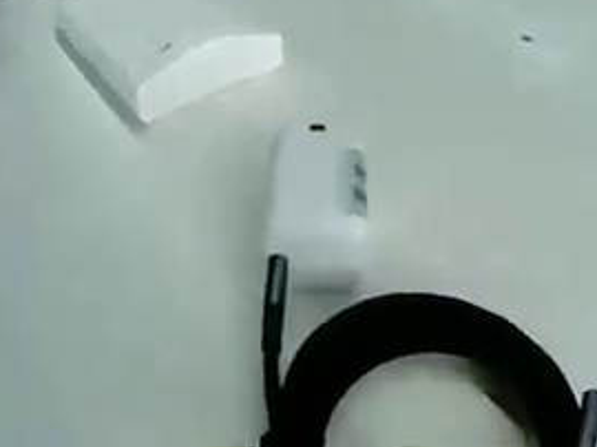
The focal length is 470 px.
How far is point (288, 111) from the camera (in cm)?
23.9
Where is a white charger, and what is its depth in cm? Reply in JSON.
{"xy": [321, 204], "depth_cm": 14.5}
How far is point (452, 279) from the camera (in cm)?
17.6
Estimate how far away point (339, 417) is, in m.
0.140
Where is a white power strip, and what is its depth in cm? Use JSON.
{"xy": [169, 45], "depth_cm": 22.8}
